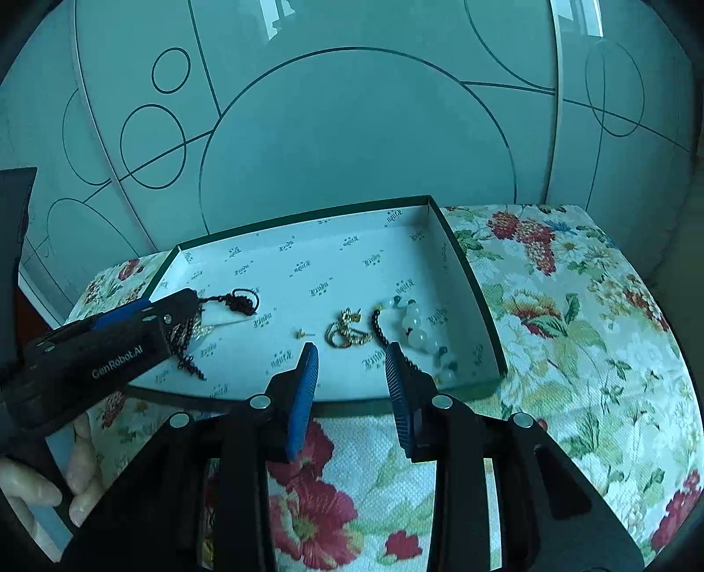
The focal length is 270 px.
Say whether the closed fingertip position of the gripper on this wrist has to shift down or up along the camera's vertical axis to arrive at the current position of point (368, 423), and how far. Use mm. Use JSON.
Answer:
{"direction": "down", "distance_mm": 52}

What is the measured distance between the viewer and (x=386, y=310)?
0.215 meters

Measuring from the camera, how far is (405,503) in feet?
0.374

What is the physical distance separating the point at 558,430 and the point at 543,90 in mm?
393

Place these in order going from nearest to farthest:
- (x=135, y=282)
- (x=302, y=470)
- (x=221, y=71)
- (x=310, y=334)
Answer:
(x=302, y=470), (x=310, y=334), (x=221, y=71), (x=135, y=282)

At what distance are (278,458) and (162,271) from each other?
1.031 ft

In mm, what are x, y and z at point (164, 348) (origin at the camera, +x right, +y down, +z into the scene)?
(-82, 28, 95)

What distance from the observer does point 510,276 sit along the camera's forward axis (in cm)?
22.3

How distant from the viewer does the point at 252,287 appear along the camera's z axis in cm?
27.0

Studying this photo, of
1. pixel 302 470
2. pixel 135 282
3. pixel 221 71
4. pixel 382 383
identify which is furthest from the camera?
pixel 135 282

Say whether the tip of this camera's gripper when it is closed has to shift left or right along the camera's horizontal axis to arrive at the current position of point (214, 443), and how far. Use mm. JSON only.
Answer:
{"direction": "left", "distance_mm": 41}

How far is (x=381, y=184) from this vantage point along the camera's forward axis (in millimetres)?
351

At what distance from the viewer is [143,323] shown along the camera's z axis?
87mm

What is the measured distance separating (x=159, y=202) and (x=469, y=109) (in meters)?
0.499

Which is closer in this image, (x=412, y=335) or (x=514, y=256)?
(x=412, y=335)

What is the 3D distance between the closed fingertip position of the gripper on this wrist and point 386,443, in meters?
0.066

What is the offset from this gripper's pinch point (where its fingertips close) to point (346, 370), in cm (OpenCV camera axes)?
(-0.6, 2.5, 5.7)

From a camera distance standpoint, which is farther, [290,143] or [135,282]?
[135,282]

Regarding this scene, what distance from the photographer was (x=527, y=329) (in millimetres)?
181

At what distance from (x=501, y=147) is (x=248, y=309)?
37.0cm

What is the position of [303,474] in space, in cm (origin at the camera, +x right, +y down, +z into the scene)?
(-3.0, 11.8, 13.6)

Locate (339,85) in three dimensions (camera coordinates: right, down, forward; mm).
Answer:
(-15, -236, 260)

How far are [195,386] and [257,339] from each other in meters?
0.072

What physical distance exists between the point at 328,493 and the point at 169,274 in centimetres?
30.8

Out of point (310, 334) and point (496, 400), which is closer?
point (496, 400)

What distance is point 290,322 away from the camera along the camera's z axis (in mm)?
227

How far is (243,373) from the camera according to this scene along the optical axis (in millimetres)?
196
